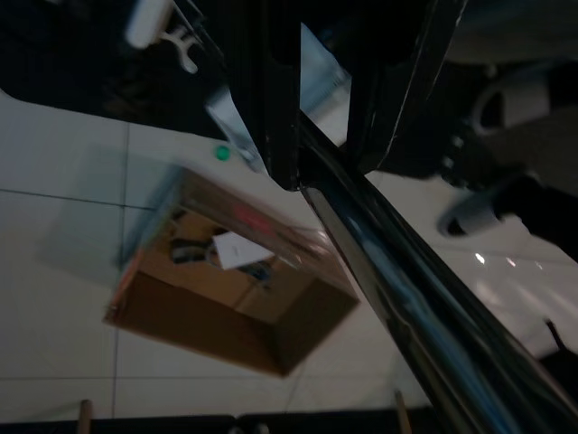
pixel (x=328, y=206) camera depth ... 8.9 cm
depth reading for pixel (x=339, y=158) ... 9.7 cm
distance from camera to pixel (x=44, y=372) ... 84.7 cm
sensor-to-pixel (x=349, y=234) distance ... 8.2 cm
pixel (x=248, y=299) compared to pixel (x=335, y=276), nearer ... pixel (x=335, y=276)
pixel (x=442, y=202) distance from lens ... 85.5 cm
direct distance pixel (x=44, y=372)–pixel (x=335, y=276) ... 72.9 cm
